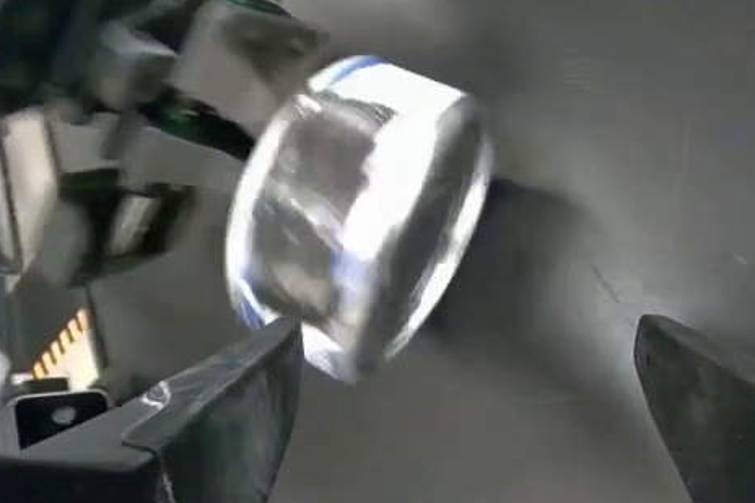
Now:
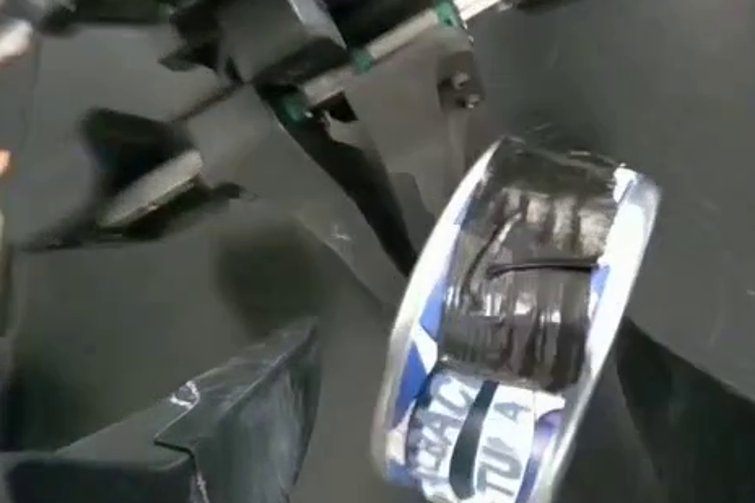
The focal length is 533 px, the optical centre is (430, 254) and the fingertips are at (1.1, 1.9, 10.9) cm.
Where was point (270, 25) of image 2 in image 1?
[110, 65]
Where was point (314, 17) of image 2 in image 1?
[134, 46]
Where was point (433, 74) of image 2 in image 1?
[229, 43]
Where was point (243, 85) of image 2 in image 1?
[124, 114]
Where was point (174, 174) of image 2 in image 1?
[130, 196]
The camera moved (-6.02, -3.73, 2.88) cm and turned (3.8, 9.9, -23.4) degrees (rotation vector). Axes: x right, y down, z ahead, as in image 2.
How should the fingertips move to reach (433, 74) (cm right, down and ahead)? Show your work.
Same point in image 1: (229, 43)
Lens distortion: small
Without the rotation = (229, 43) rotated by (-3.8, -9.9, 23.4) degrees = (227, -14)
Disparity in x = 227 − 433 = -206 px
Pixels from centre = 227 − 430 = -203 px
Depth = (focal length × move right − pixels from centre × move ahead) ÷ disparity = (533 × (-6.02) − (-203) × 2.88) ÷ (-206) = (-3208.66 − (-584.64)) ÷ (-206) = -2624.02 ÷ (-206) = 12.7 cm
Right of the camera = (x − centre x) × depth ÷ focal length = (433 − 430) × 12.7 ÷ 533 = 0.1 cm
Down from the camera = (y − centre y) × depth ÷ focal length = (74 − 254) × 12.7 ÷ 533 = -4.3 cm
From the fingertips = (right, down, depth) − fingertips = (0.1, -4.3, 12.7) − (1.1, 1.9, 10.9) = (-1.0, -6.2, 1.8) cm
Between the fingers? no
